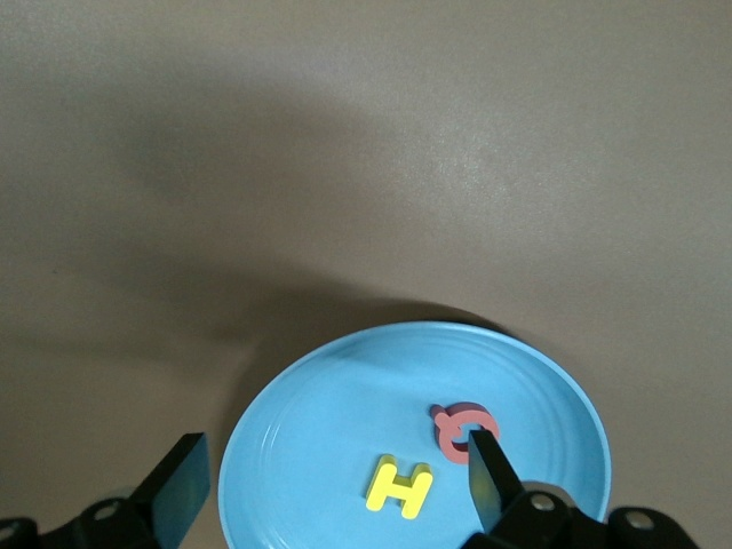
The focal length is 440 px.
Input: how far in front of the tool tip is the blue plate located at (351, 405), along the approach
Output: approximately 6.1 centimeters
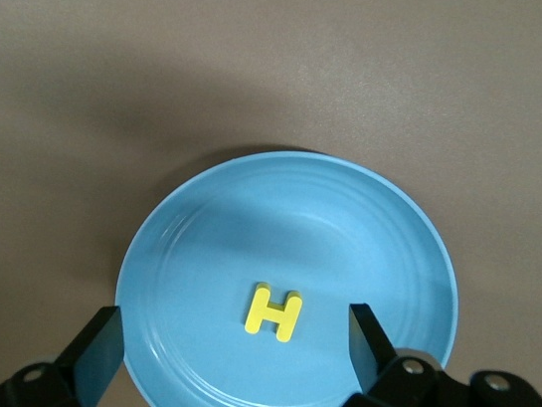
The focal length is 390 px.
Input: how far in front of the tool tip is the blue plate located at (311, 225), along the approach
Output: approximately 6.9 centimeters
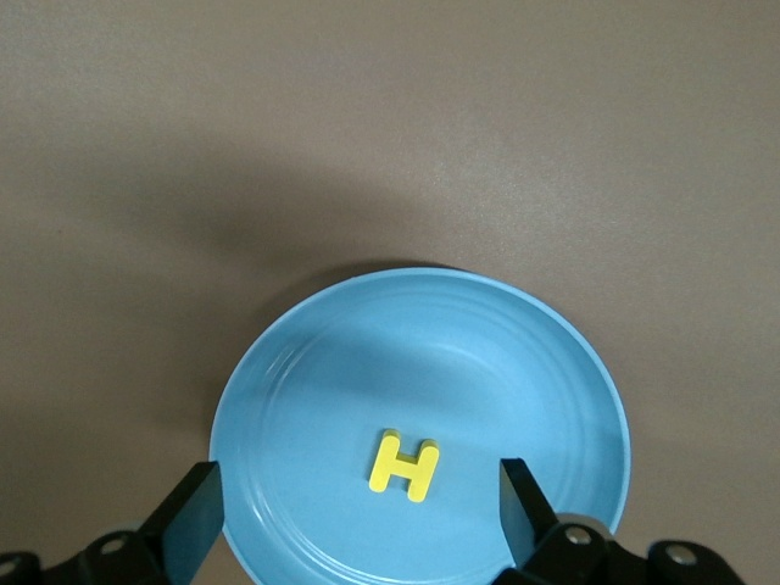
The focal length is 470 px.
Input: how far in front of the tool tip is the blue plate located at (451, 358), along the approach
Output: approximately 6.9 centimeters
